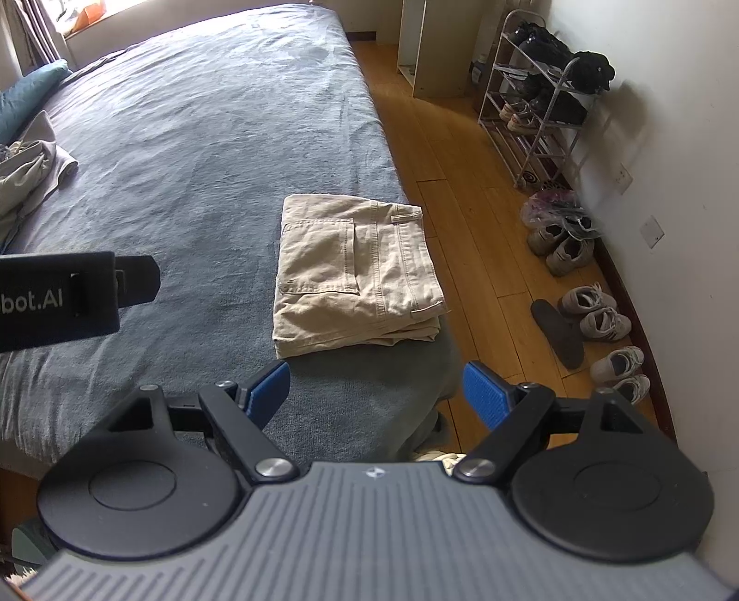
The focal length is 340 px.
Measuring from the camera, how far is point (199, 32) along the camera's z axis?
99.1 cm

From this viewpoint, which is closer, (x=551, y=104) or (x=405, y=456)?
(x=405, y=456)

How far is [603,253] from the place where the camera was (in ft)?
3.667

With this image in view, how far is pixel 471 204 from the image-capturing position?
123.6 centimetres

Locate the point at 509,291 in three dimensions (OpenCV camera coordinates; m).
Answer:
(0.431, 0.008, 1.077)

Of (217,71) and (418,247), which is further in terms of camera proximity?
(217,71)

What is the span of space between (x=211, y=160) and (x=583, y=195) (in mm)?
1293

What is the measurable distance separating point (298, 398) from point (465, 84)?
1.780 meters

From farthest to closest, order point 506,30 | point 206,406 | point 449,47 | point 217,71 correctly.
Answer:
point 449,47, point 506,30, point 217,71, point 206,406

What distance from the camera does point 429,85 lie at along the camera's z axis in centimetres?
152.3

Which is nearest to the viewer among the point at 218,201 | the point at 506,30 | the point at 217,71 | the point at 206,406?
the point at 206,406

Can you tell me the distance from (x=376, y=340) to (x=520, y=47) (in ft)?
3.788

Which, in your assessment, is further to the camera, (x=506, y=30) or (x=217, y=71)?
(x=506, y=30)

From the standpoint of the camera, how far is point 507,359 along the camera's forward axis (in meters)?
0.973

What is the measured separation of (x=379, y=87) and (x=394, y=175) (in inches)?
50.30

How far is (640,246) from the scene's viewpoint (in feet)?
3.059

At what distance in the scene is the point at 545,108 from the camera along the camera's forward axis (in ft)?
3.195

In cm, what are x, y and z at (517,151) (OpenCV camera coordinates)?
(59.9, -58.5, 131.6)

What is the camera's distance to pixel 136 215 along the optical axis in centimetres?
53.6

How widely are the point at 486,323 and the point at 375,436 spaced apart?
0.707 metres

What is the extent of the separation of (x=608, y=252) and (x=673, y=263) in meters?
0.317

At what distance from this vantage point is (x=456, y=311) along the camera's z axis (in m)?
1.035

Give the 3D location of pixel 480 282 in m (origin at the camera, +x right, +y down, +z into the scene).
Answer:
(0.330, -0.020, 1.086)
